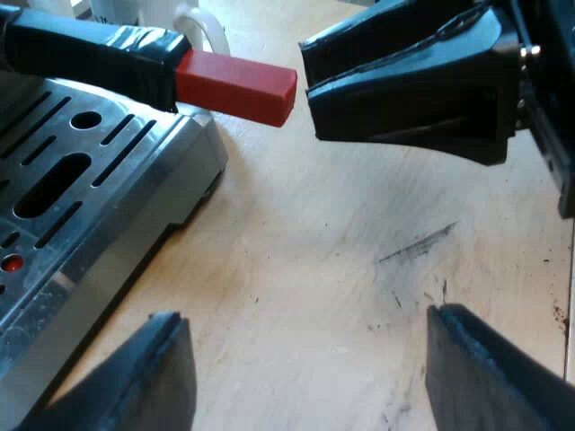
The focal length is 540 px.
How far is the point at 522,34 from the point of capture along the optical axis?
188mm

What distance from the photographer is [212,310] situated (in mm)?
320

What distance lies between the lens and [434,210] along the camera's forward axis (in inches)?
15.08

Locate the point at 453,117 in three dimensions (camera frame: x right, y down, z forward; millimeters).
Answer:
(59, -42, 204)

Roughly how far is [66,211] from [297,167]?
17.5cm

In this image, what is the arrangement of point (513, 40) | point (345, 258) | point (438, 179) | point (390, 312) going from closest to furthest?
point (513, 40) → point (390, 312) → point (345, 258) → point (438, 179)

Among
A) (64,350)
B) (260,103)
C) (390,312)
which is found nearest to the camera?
(260,103)

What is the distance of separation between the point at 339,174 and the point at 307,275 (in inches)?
3.89

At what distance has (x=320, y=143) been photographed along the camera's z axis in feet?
1.411

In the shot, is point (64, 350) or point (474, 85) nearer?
point (474, 85)

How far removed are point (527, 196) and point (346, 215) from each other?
0.134 m

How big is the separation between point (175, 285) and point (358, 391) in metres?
0.125

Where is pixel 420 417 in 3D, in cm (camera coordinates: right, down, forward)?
(6.4, 9.7, 28.1)

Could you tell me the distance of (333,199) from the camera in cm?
38.7

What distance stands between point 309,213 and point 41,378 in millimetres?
195

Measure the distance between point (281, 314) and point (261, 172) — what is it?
126 mm

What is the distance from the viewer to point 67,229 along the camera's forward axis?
0.284m

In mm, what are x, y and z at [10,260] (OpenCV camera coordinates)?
(-140, 16, 271)

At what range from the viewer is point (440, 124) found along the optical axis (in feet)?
0.678

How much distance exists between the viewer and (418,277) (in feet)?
1.123

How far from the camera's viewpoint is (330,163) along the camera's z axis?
1.356ft

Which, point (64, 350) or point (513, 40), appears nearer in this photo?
point (513, 40)
